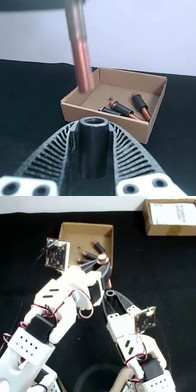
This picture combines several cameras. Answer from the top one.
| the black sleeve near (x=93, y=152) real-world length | 4.1 cm |
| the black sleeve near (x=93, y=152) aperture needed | 1.9 cm |
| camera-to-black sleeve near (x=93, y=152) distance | 12.0 cm |
